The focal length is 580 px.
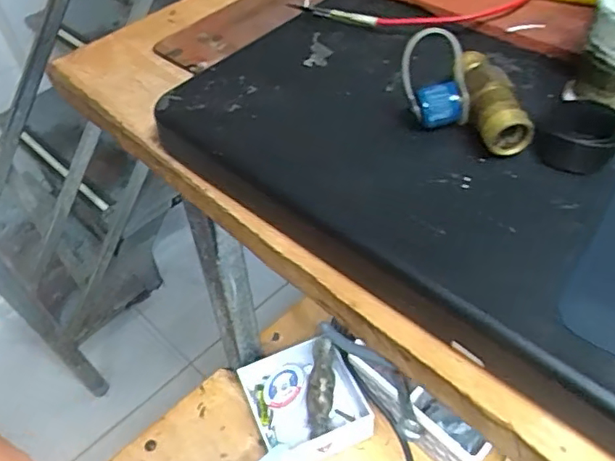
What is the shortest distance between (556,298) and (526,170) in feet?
0.170

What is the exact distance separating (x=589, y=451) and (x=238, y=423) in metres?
0.473

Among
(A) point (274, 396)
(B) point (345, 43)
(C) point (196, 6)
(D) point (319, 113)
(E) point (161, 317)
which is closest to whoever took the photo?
(D) point (319, 113)

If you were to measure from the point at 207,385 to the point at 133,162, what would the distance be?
2.682ft

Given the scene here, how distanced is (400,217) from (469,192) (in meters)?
0.027

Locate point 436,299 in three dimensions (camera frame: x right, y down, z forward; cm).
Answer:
(4.0, 2.2, 17.9)

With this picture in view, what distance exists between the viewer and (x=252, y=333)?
0.578 meters

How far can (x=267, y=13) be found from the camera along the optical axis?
1.083ft

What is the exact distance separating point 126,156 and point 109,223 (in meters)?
0.165

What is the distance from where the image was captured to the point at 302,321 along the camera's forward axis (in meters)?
0.673

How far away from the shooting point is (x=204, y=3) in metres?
0.344

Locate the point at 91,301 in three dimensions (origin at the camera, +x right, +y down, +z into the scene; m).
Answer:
(-0.476, 0.158, 1.269)

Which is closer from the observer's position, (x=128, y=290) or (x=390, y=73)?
(x=390, y=73)

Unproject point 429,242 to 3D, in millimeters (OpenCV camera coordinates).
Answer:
(40, 4, 188)

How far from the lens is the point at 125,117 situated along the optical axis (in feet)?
0.907

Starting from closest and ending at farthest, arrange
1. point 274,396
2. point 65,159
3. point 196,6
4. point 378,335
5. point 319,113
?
point 378,335, point 319,113, point 196,6, point 274,396, point 65,159

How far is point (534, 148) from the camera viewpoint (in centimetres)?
20.2

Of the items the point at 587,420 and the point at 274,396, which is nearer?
the point at 587,420

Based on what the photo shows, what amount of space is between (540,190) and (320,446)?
405 mm

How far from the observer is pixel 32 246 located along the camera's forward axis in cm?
149.8

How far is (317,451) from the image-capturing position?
1.749 feet

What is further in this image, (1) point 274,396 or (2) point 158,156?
(1) point 274,396

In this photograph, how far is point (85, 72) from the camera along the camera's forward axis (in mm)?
304
